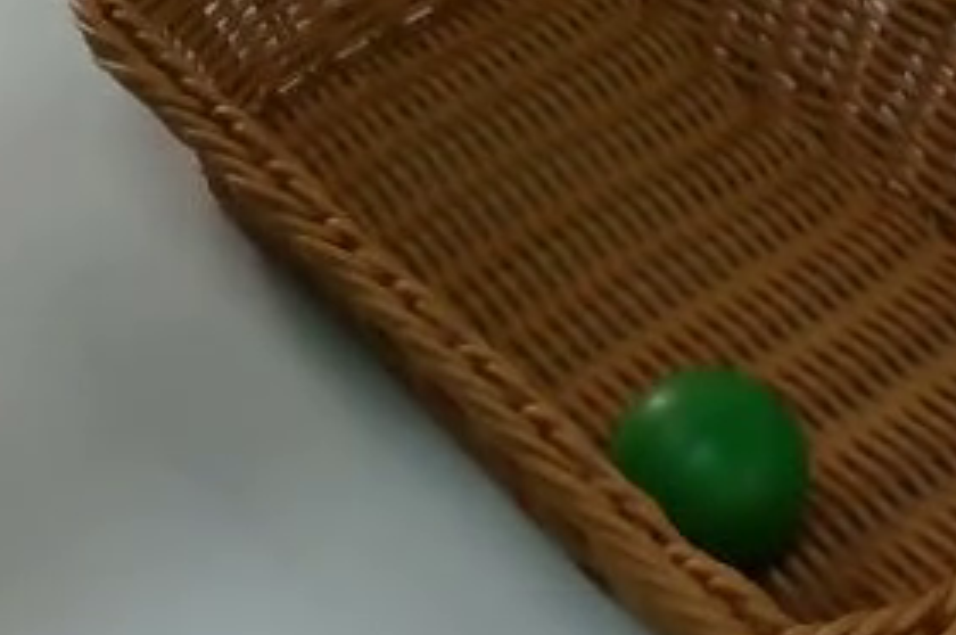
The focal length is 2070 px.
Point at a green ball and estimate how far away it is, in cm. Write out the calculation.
Position in the image: (711, 455)
Edges: (653, 389), (798, 533)
Span in the image = sqrt((798 - 653)^2 + (533 - 389)^2) = 204 px
Actual span: about 4.3 cm
Distance = focal length * actual span / span in the image = 2070 * 4.3 / 204 = 43.6 cm
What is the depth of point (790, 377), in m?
0.495
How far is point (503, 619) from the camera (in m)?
0.467
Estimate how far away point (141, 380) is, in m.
0.521
